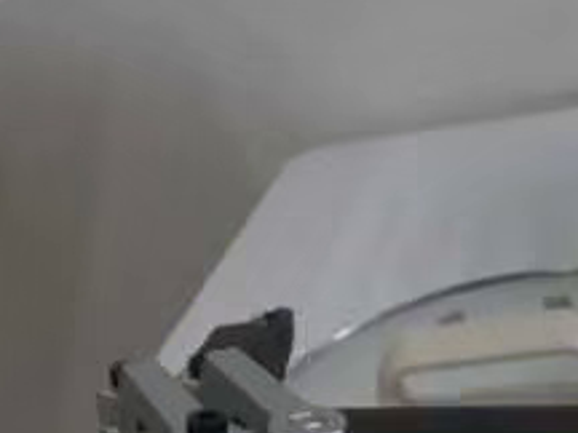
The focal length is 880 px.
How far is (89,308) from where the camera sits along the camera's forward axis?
0.900 m

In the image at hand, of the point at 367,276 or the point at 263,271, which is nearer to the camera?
the point at 367,276

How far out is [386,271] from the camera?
517 mm

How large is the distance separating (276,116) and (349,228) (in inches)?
7.62

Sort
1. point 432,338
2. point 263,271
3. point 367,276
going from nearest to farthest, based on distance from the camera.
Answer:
1. point 432,338
2. point 367,276
3. point 263,271

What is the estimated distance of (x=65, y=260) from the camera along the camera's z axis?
880 millimetres

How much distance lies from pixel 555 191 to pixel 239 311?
0.680 ft

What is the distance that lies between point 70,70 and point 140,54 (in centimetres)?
6.8

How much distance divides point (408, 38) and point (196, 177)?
23.3cm

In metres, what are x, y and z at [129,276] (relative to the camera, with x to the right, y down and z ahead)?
(-0.145, 0.054, 0.869)

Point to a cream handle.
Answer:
(485, 356)

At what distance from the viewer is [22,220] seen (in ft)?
2.863

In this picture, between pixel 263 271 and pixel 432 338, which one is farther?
pixel 263 271

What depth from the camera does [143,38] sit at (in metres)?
0.747

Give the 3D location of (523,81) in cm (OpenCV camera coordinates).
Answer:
(18.4, -10.5, 66.8)

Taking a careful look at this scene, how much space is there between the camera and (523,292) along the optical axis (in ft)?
1.459

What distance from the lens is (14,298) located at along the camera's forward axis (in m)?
0.920

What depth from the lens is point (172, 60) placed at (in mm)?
748
